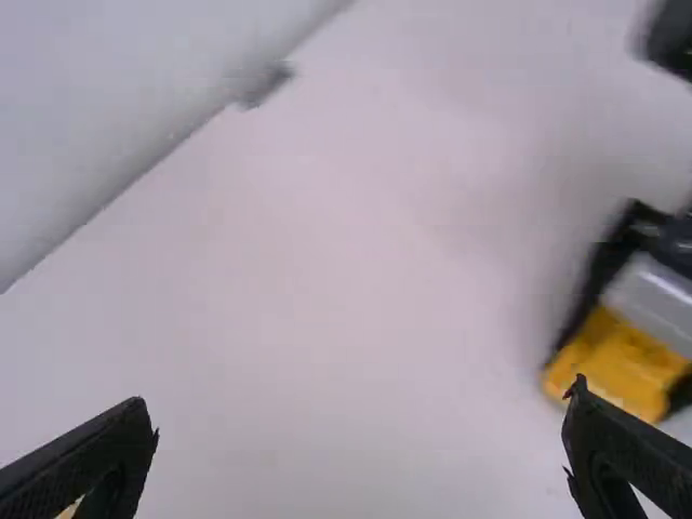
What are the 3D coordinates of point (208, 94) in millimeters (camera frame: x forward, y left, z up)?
(447, 157, 180)

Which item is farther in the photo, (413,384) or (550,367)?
(413,384)

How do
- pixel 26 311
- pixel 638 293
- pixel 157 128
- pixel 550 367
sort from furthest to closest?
1. pixel 157 128
2. pixel 26 311
3. pixel 550 367
4. pixel 638 293

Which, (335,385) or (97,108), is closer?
(335,385)

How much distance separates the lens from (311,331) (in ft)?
1.043

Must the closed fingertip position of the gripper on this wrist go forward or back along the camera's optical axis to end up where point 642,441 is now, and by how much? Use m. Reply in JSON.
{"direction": "back", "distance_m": 0.026}

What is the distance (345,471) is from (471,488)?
0.261ft

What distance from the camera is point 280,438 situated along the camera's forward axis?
0.290m

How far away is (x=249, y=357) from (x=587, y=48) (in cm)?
39.8

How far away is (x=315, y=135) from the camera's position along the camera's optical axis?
39.8cm

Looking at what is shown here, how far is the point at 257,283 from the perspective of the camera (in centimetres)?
34.5

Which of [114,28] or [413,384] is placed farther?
[114,28]

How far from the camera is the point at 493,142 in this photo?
0.356 meters

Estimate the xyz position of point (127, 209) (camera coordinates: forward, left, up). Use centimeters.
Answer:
(40.9, 22.2, 5.3)

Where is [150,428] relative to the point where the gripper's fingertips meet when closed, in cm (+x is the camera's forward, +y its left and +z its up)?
(0.0, 4.7, -0.3)

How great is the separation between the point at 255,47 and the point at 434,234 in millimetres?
294

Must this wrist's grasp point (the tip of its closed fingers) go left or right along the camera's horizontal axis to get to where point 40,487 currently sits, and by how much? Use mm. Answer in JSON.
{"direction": "left", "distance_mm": 48}

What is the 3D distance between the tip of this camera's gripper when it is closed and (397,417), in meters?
0.200

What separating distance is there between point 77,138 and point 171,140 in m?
0.089

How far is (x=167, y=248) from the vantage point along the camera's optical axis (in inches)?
14.92

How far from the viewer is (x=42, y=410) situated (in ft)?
1.102

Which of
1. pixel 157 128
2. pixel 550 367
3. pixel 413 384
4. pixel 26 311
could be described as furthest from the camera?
pixel 157 128

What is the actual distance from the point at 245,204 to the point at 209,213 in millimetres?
36

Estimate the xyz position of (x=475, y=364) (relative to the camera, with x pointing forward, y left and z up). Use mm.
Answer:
(285, -81, -68)

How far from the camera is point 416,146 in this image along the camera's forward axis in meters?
0.370

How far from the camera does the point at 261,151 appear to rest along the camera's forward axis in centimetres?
40.4

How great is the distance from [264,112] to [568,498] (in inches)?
15.95
